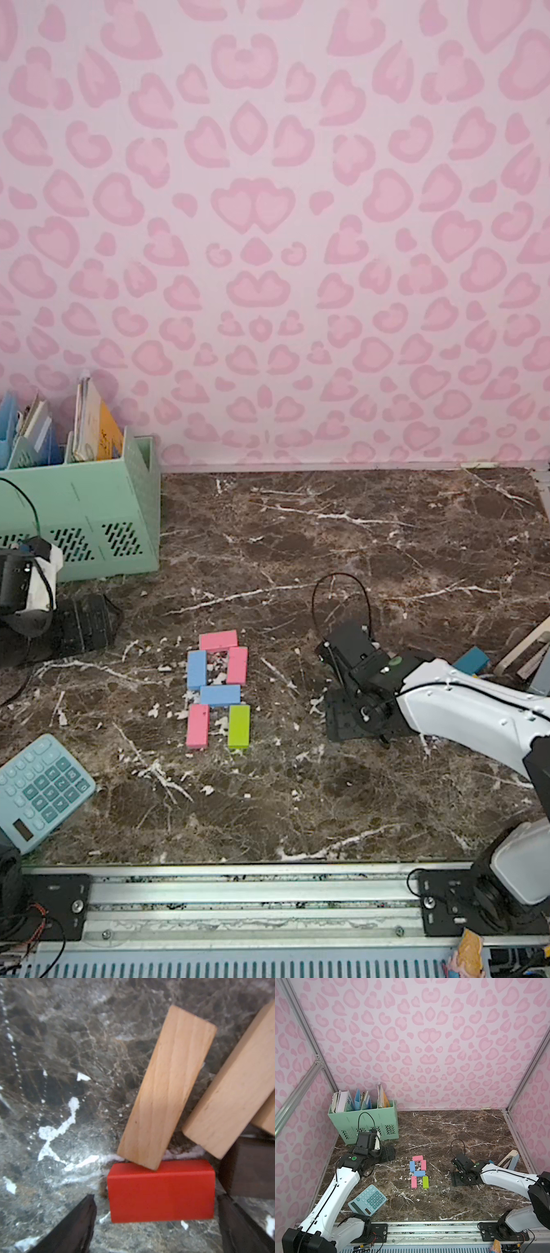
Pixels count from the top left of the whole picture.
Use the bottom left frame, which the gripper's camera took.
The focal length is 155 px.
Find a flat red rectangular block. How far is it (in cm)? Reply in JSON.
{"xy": [161, 1192], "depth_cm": 8.6}
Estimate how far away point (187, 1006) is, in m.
0.084
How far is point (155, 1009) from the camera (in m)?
0.084
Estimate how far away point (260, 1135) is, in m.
0.096
